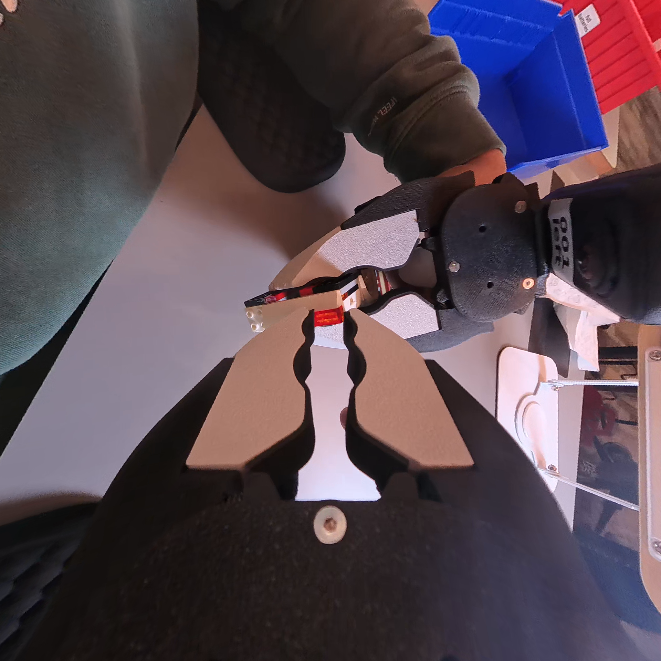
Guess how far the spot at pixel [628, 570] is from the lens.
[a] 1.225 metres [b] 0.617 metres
a
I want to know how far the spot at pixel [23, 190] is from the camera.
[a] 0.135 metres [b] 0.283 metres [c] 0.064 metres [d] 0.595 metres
a
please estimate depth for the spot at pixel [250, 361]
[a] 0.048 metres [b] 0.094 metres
b
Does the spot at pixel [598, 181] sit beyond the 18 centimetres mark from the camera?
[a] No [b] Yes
a
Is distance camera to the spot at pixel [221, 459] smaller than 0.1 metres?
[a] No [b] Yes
b
